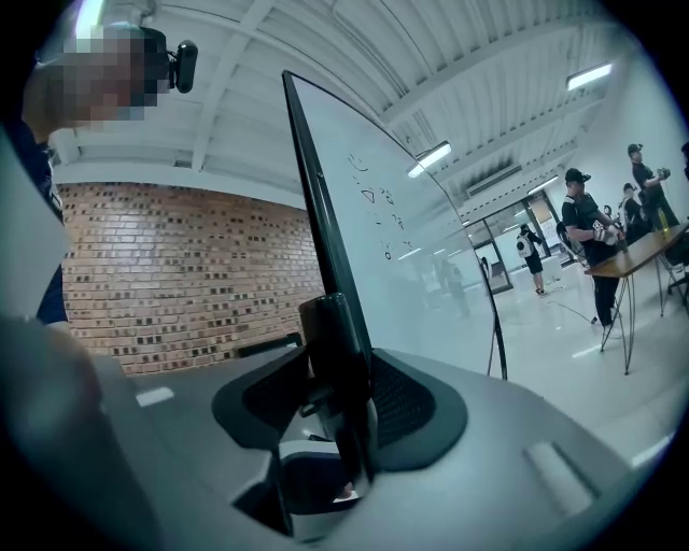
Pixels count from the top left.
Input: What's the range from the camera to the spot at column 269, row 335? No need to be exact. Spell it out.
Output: One thousand twenty-six millimetres.
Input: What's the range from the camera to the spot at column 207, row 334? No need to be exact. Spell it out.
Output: Seven hundred sixty-one millimetres.
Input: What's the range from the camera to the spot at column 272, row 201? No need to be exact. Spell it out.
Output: One thousand four hundred fifteen millimetres.
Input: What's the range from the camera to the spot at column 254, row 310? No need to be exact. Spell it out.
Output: One thousand seventeen millimetres.
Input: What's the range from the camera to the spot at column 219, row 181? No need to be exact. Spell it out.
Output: One thousand seventy-six millimetres.
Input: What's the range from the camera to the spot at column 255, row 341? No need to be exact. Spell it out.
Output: Nine hundred forty-five millimetres.
